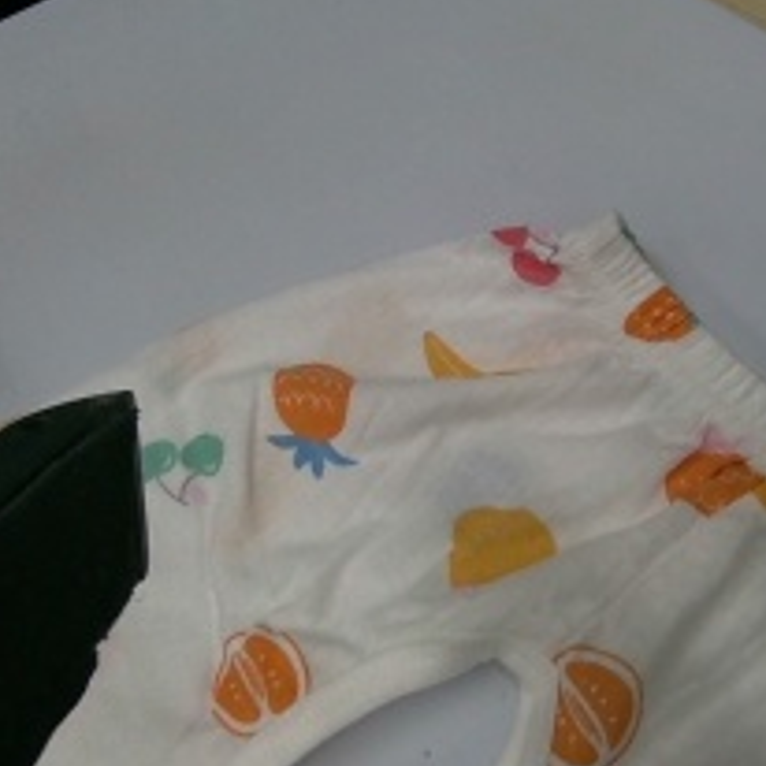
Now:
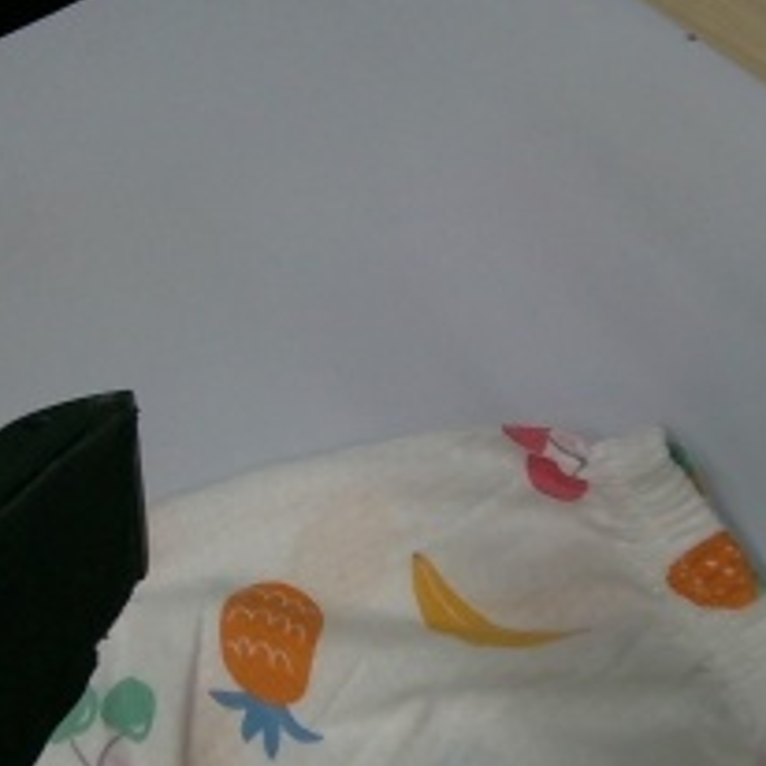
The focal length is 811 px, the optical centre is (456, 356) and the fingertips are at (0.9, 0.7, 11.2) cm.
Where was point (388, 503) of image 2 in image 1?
[403, 301]
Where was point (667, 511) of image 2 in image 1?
[622, 277]
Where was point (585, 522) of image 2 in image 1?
[559, 299]
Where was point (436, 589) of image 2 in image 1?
[443, 355]
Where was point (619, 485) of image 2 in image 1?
[584, 262]
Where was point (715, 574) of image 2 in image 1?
[660, 318]
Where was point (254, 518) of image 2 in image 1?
[294, 320]
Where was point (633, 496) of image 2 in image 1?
[596, 269]
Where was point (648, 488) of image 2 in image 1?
[607, 261]
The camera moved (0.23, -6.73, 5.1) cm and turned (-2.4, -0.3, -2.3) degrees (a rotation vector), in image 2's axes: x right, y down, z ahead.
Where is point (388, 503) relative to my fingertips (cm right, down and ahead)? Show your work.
Match in image 1: (403, 301)
Lens distortion: small
Corrected for the turn = (403, 301) rotated by (2.4, 0.3, 2.3) degrees = (410, 265)
Parallax in y = 265 − 503 = -238 px
Pixels from centre = 265 − 356 = -91 px
Depth = (focal length × move down − pixels from centre × move ahead) / parallax = (811 × (-6.73) − (-91) × 5.1) / (-238) = (-5458.03 − (-464.1)) / (-238) = -4993.93 / (-238) = 21.0 cm
Right of the camera = (x − centre x) × depth / focal length = (388 − 456) × 21.0 / 811 = -1.8 cm
Down from the camera = (y − centre y) × depth / focal length = (503 − 356) × 21.0 / 811 = 3.8 cm
Offset = (right, down, depth) − fingertips = (-1.8, 3.8, 21.0) − (0.9, 0.7, 11.2) = (-2.7, 3.1, 9.8) cm
If I closed now, would that point be between the fingertips? no
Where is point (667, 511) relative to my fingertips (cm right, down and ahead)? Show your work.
Match in image 1: (622, 277)
Lens distortion: small
Corrected for the turn = (622, 277) rotated by (2.4, 0.3, 2.3) degrees = (631, 249)
Parallax in y = 249 − 511 = -262 px
Pixels from centre = 249 − 356 = -107 px
Depth = (focal length × move down − pixels from centre × move ahead) / parallax = (811 × (-6.73) − (-107) × 5.1) / (-262) = (-5458.03 − (-545.7)) / (-262) = -4912.33 / (-262) = 18.7 cm
Right of the camera = (x − centre x) × depth / focal length = (667 − 456) × 18.7 / 811 = 4.9 cm
Down from the camera = (y − centre y) × depth / focal length = (511 − 356) × 18.7 / 811 = 3.6 cm
Offset = (right, down, depth) − fingertips = (4.9, 3.6, 18.7) − (0.9, 0.7, 11.2) = (4.0, 2.9, 7.5) cm
If I closed now, would that point be between the fingertips? no
